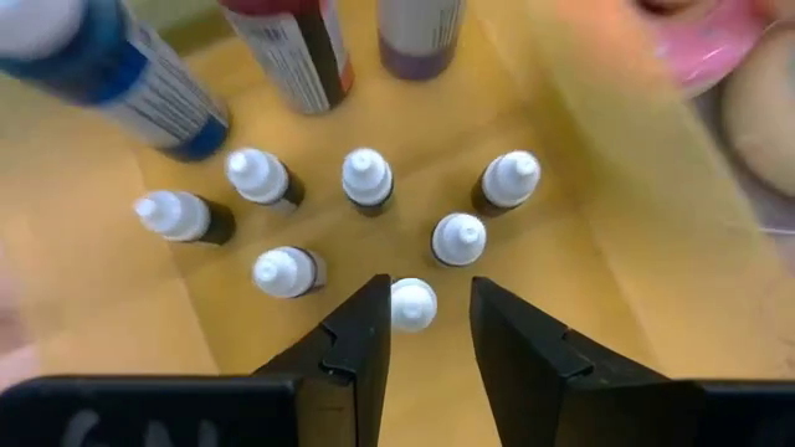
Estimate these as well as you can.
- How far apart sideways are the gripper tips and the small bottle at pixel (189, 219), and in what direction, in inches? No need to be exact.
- 3 in to the left
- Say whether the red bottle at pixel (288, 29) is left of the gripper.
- yes
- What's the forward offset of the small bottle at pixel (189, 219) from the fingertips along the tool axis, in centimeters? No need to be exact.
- 3 cm
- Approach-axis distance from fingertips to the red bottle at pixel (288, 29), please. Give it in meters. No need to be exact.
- 0.03 m
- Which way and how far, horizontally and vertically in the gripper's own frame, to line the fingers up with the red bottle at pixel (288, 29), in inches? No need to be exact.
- 2 in to the left and 3 in up
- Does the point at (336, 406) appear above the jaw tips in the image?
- no
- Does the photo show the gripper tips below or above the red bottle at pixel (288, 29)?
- below
